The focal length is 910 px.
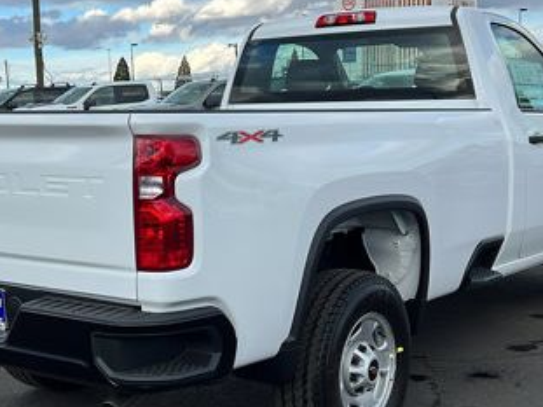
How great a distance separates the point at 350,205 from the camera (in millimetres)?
3794

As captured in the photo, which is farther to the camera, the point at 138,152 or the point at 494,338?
the point at 494,338

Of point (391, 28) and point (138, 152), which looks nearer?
point (138, 152)

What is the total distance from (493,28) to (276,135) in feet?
8.43

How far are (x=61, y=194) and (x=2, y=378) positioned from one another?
7.78 ft

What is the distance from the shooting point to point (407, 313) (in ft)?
14.5

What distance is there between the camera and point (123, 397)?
10.8 ft

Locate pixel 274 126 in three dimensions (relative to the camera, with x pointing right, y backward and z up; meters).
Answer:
(0.01, -3.40, 0.29)

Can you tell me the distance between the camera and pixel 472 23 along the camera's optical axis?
5.30 m

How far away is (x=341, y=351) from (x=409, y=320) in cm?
77

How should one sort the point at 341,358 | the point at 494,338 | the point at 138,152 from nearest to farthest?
the point at 138,152, the point at 341,358, the point at 494,338

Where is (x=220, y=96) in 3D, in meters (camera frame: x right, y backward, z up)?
(-0.33, -5.98, 0.70)

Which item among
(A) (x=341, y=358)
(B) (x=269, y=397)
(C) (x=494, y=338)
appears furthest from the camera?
(C) (x=494, y=338)

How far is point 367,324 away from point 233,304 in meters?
0.97

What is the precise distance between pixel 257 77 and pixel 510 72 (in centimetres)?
151

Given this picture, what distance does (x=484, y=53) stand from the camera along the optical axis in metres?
5.25

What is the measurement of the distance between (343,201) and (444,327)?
281cm

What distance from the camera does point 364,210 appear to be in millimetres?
3884

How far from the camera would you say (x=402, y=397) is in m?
4.23

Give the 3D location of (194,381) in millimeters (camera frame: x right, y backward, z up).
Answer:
(-266, -3148, -617)

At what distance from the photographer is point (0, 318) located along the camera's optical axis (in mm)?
3478

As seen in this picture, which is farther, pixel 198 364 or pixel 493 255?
pixel 493 255

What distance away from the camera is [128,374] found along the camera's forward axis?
3.09 metres
